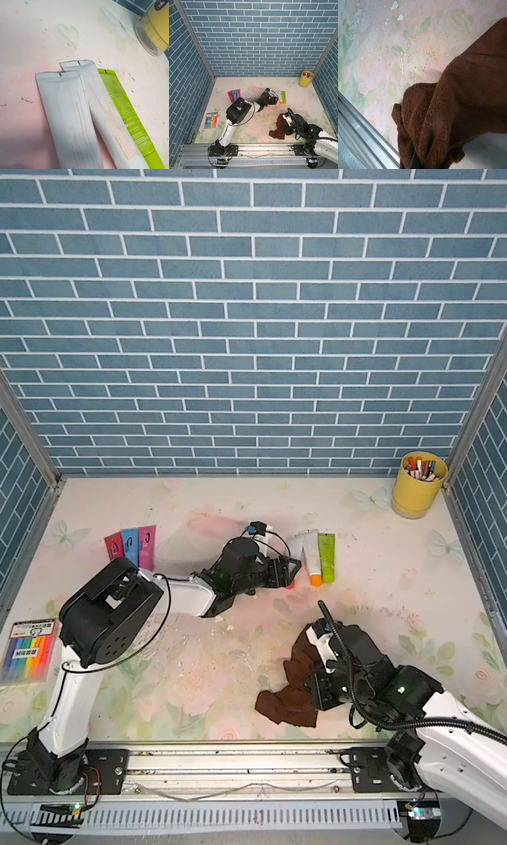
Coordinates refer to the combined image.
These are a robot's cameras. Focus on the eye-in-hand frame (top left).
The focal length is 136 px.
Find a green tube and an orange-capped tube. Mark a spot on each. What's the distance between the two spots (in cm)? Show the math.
Green tube: at (125, 111), depth ≈ 18.6 cm
Orange-capped tube: at (112, 126), depth ≈ 15.5 cm
Difference in the image plane ≈ 2.4 cm
Depth difference = 18.6 − 15.5 = 3.1 cm
Straight-line distance = √(difference in the image plane² + depth difference²) = √(2.4² + 3.1²) = 3.9 cm
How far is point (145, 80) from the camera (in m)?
0.300
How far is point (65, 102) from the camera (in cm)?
14.1
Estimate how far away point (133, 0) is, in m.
0.431
